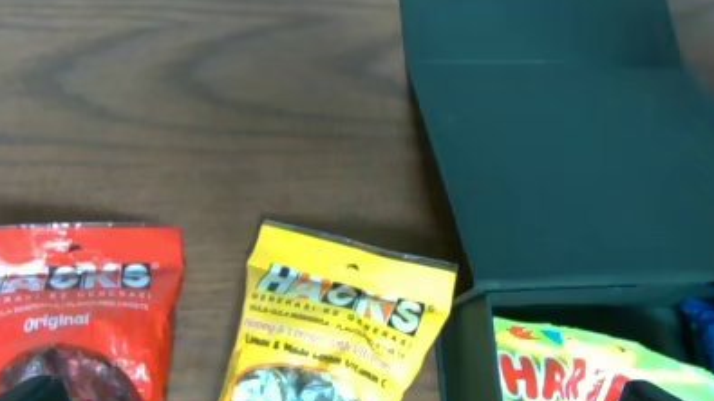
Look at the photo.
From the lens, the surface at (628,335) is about 35.0 cm away.
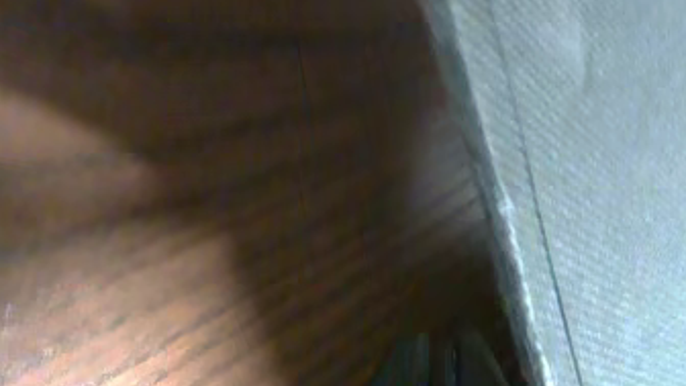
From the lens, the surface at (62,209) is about 12.4 cm away.
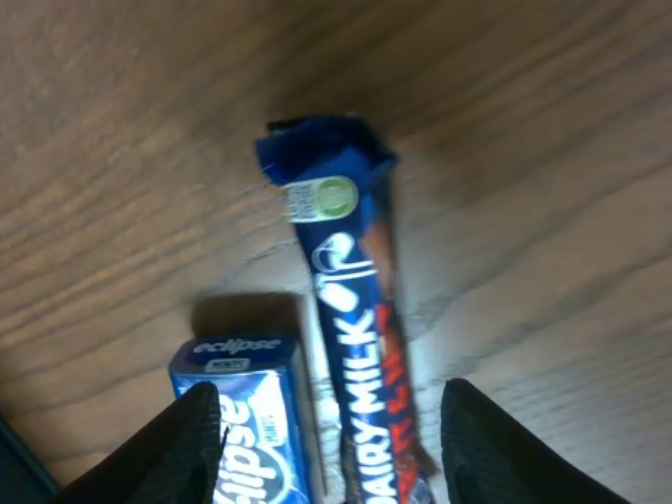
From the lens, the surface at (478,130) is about 12.6 cm away.
